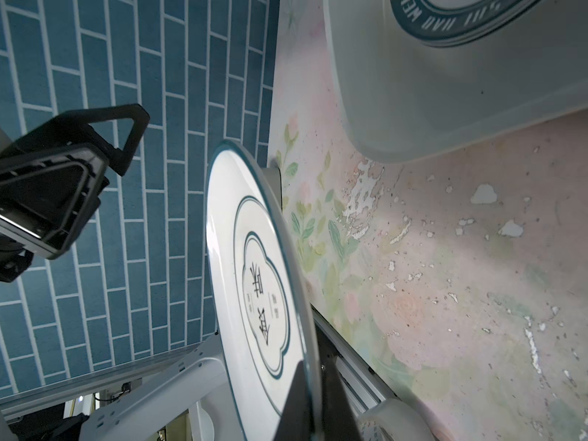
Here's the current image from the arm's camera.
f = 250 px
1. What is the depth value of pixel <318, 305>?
44.0 cm
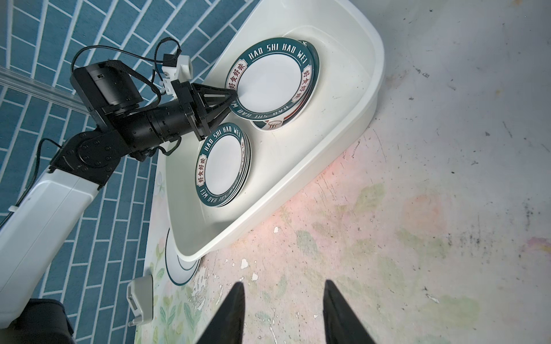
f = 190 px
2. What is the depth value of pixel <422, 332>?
21.3 cm
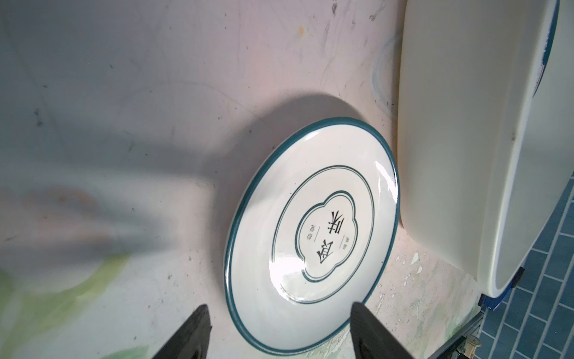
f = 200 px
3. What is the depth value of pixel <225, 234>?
13.0 cm
